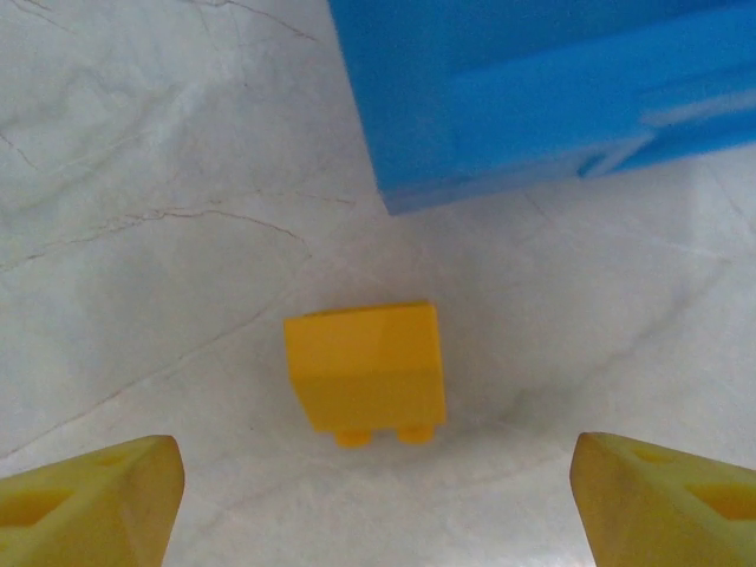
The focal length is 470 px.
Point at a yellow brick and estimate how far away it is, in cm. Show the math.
Position in the image: (367, 372)
Edges: (291, 384), (442, 369)
Size in the image = sqrt((442 - 291)**2 + (384 - 369)**2) = 152 px
True size ~ 3.2 cm
Distance from the camera = focal length * true size / size in the image = 470 * 3.2 / 152 = 9.9 cm
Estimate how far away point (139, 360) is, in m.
0.132
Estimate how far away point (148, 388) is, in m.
0.132
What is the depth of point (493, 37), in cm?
8.3
